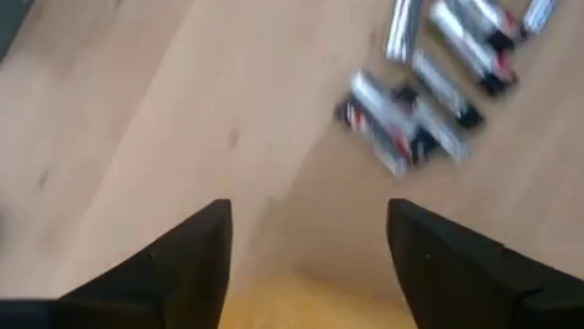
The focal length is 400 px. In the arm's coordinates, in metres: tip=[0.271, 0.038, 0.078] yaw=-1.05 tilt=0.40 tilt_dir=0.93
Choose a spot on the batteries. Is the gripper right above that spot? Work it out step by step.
Batteries: pixel (449, 38)
Spot straight below the gripper: (328, 193)
Error right in the picture ≈ 0.055 m
Error up in the picture ≈ 0.070 m
Picture right, in the arm's axes = (cos(yaw), sin(yaw)) = (cos(-1.05), sin(-1.05)) = (0.498, -0.867)
Picture up, in the arm's axes = (-sin(yaw), cos(yaw)) = (0.867, 0.498)
Move = error right × picture right + error up × picture up = 0.055 × (0.498, -0.867) + 0.070 × (0.867, 0.498) = (0.088, -0.013) m
Target = tip + move = (0.271, 0.038) + (0.088, -0.013) = (0.359, 0.025) m
Distance to move = √(0.088² + (-0.013)²) = 0.089 m
Lined up (within 0.02 m)? 0.089 ≥ 0.02, so no
